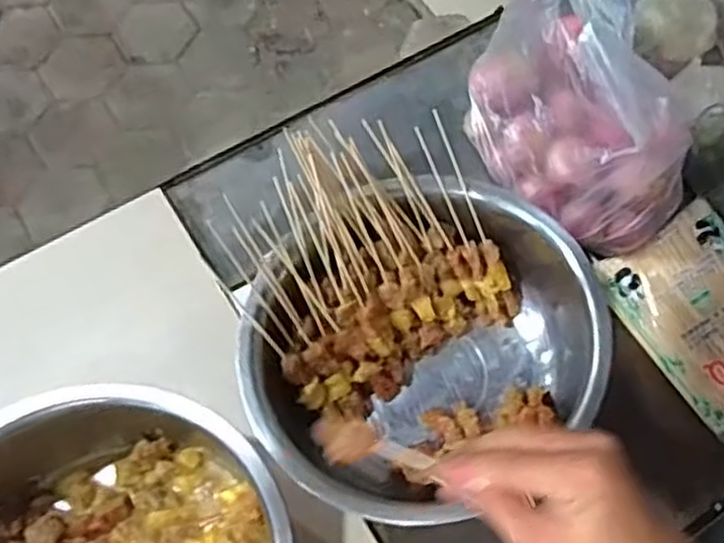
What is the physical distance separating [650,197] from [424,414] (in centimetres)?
30.2

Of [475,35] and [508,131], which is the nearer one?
[508,131]

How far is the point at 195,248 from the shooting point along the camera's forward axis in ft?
2.623

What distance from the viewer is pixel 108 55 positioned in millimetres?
2186

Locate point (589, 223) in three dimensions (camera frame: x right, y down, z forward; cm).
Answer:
(22.5, -4.6, 69.6)

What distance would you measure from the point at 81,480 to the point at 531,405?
387 mm

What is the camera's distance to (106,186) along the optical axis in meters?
1.993

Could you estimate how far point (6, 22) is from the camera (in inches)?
88.52

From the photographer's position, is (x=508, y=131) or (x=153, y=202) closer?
(x=508, y=131)

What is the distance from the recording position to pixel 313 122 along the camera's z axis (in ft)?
2.043

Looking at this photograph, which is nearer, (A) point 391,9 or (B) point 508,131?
(B) point 508,131

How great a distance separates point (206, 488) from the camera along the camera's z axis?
64.9 cm

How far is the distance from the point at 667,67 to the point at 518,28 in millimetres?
245

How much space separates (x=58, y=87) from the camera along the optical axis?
216.5 centimetres

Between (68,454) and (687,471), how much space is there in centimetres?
55.4

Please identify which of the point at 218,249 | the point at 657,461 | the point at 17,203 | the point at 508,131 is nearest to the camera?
the point at 657,461

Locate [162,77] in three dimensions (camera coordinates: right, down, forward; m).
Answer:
(-0.506, -0.508, 2.139)

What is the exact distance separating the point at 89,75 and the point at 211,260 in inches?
61.59

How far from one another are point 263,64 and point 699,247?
157.3cm

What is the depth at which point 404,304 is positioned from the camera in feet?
2.227

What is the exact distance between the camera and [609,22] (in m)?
0.684

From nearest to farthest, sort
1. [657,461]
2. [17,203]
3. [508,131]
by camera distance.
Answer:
1. [657,461]
2. [508,131]
3. [17,203]

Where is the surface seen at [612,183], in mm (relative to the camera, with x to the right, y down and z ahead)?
(237, -82, 665)
